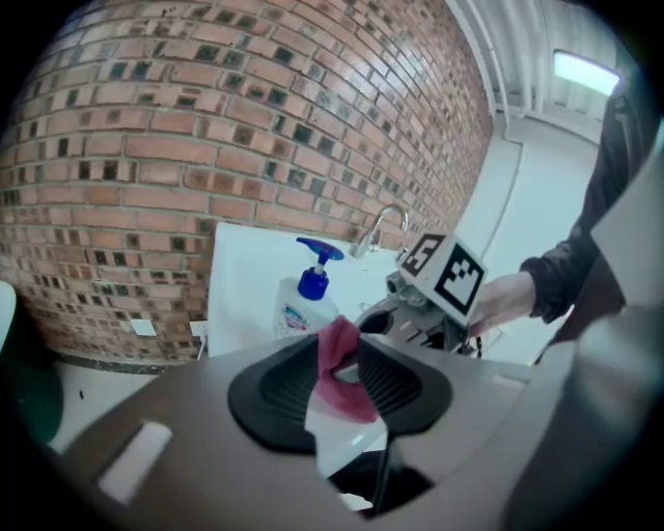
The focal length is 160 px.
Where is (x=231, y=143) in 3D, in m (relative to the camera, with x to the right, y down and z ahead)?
(-0.246, -0.289, 0.285)

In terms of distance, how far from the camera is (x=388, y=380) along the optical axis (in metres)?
0.078

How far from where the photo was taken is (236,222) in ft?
1.305

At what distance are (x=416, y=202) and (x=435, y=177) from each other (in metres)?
0.208

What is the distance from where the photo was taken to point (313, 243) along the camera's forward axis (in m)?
0.152

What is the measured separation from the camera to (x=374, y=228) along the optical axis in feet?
1.938

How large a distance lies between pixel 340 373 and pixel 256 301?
0.205 metres

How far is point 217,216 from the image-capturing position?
0.361m

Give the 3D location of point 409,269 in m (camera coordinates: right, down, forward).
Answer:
(0.083, 0.007, 0.162)

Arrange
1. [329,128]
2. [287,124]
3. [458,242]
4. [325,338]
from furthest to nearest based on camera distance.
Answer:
1. [329,128]
2. [287,124]
3. [325,338]
4. [458,242]

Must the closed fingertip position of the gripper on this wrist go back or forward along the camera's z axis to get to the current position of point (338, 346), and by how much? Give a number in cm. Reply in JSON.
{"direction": "forward", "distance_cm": 4.8}

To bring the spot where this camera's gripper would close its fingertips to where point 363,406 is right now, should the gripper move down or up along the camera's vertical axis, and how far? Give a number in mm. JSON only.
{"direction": "down", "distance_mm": 118}

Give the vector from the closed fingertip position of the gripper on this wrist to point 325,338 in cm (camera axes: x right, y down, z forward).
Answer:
(-1.7, 2.9, 4.8)

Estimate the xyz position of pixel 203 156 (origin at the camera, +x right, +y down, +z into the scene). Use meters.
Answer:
(-0.309, -0.254, 0.266)

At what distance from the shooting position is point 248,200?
0.385m

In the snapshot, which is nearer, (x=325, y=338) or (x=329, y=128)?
(x=325, y=338)

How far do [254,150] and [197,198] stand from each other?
190mm

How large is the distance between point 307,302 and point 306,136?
1.459ft

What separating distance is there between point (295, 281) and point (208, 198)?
1.207ft

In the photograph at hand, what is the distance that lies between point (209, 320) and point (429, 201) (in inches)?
43.20

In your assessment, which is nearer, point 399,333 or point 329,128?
point 399,333

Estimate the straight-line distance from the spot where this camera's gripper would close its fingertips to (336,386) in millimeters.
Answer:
97

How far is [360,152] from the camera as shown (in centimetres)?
46.7

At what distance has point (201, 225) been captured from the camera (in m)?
0.348

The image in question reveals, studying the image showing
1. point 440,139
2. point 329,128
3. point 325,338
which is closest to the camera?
point 325,338

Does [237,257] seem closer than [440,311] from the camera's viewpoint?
No

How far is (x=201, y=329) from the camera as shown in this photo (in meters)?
0.488
